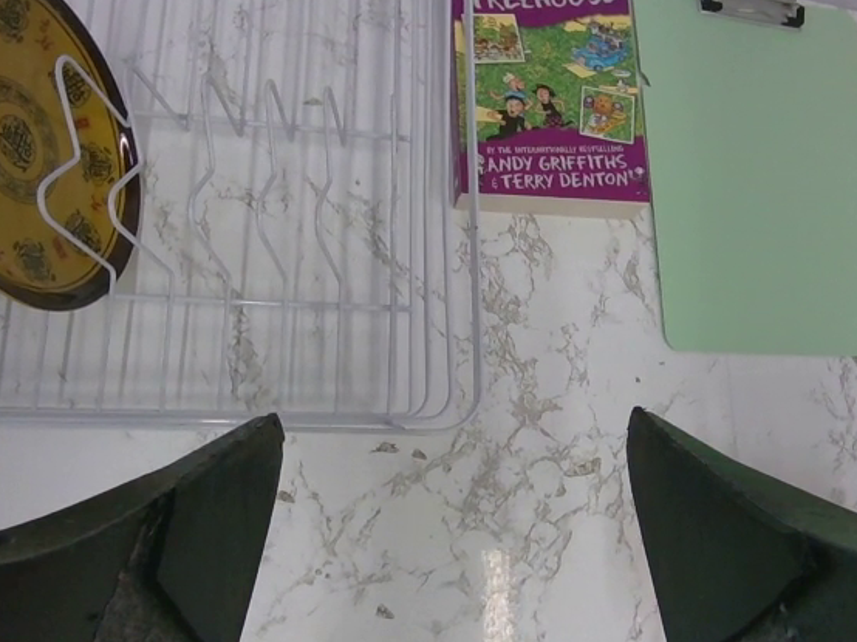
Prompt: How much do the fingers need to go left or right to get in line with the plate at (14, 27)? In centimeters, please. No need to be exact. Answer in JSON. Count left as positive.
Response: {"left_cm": 20}

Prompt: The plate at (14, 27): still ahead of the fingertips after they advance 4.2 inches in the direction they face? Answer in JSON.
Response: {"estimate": true}

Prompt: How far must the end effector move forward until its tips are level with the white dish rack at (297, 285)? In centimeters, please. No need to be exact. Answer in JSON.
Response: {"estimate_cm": 19}

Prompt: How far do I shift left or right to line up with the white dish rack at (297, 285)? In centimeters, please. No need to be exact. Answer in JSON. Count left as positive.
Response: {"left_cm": 10}

